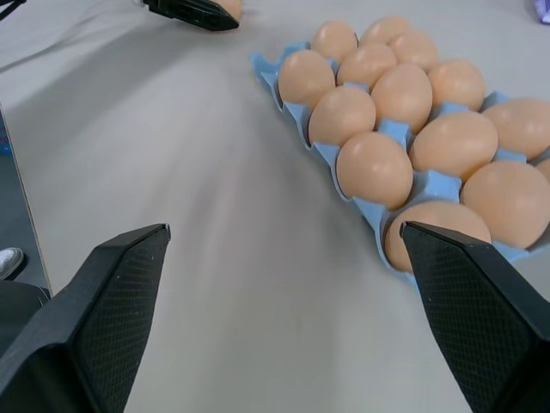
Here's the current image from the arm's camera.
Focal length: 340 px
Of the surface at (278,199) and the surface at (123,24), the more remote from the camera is the surface at (123,24).
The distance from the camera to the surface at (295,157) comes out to 26.4 cm.
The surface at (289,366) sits 16.7 cm from the camera.
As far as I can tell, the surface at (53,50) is 36.0 cm from the camera.
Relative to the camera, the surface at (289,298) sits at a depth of 19.0 cm.
